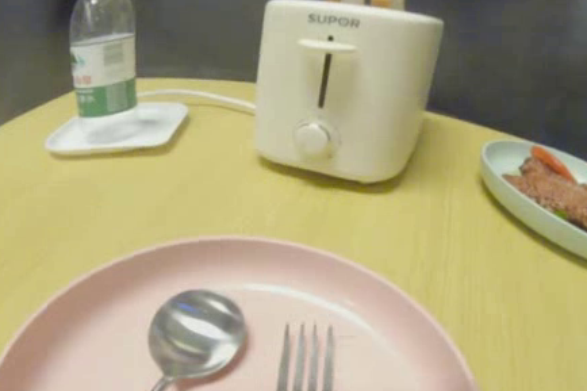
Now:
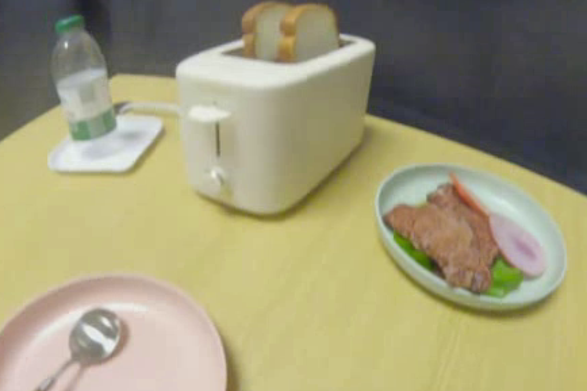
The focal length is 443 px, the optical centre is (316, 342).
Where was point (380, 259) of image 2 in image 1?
[509, 228]
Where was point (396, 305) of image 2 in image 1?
[552, 269]
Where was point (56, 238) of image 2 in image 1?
[81, 222]
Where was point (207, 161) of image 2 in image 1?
[303, 114]
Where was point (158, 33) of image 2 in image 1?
[151, 27]
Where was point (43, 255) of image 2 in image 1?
[67, 241]
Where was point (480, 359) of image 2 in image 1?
out of view
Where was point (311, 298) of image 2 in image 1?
[468, 266]
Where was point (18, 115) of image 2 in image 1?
out of view
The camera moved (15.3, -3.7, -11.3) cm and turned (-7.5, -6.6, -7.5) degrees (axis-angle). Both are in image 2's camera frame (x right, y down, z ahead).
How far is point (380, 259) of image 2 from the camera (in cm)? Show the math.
Same point in image 1: (509, 228)
Lens distortion: too large to triangulate
Estimated depth ≈ 41.1 cm
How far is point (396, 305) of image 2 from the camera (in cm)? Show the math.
Same point in image 1: (552, 269)
Lens distortion: too large to triangulate
Estimated depth ≈ 38.3 cm
